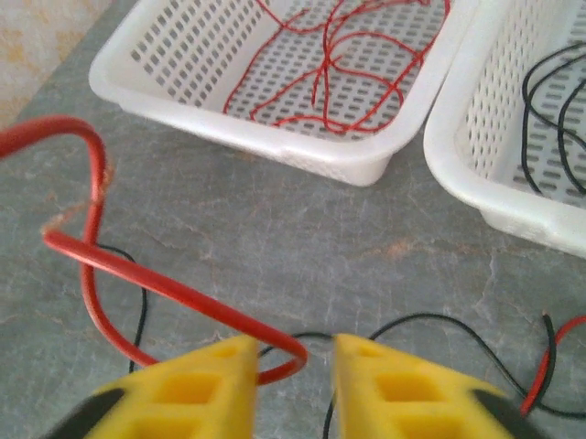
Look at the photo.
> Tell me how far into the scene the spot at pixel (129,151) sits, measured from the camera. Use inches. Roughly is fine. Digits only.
15
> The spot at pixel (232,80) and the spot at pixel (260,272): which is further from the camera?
spot at pixel (232,80)
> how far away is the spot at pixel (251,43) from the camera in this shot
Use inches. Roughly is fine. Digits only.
15
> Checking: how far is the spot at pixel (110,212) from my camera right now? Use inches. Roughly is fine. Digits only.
14
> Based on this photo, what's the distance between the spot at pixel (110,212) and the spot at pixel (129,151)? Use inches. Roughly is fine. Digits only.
3
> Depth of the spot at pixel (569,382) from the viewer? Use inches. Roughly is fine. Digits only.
8
